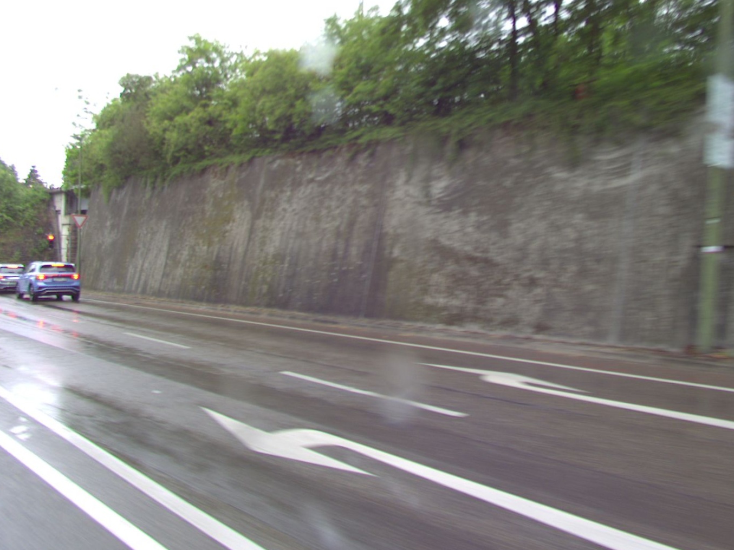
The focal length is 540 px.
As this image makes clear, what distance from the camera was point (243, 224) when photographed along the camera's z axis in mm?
17955

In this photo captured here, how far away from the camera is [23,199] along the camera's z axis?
5716cm

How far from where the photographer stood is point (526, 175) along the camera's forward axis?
1046cm

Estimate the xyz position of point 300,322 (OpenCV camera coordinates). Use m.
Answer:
(-1.68, 1.17, 13.77)

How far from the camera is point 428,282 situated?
459 inches

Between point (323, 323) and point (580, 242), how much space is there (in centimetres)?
639

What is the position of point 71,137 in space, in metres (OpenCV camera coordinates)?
(-17.39, -7.90, 31.92)

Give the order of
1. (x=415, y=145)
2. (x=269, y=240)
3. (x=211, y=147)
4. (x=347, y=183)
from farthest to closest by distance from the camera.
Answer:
(x=211, y=147) → (x=269, y=240) → (x=347, y=183) → (x=415, y=145)

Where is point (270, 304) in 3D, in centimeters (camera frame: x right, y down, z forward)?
(-280, 83, 1580)

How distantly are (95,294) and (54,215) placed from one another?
126ft

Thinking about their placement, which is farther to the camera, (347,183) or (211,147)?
(211,147)

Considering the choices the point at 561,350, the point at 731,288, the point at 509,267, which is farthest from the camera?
the point at 509,267

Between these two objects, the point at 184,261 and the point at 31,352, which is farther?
the point at 184,261

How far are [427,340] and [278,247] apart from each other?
22.8 feet

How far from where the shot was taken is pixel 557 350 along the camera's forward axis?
886 cm

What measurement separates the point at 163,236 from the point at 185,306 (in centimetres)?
499

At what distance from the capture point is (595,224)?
9205 millimetres

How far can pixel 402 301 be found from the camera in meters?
12.1

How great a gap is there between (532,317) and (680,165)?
11.1 ft

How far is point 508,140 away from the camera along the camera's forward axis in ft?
36.0

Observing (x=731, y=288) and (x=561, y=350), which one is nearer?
(x=731, y=288)

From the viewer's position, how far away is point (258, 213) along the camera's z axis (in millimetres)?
17334

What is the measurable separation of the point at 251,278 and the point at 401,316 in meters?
6.56
